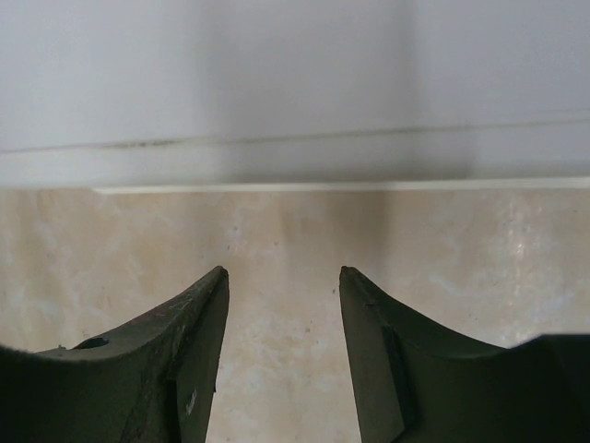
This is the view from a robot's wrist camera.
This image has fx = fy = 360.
> Is point column 269, row 211 less than 31 cm away from where the picture was taken?
yes
> How much distance separates the camera from point column 133, row 347, in centimeters?
Close to 6.8 cm.
> Point column 92, row 283: more than 58 cm from the lens or not?
no
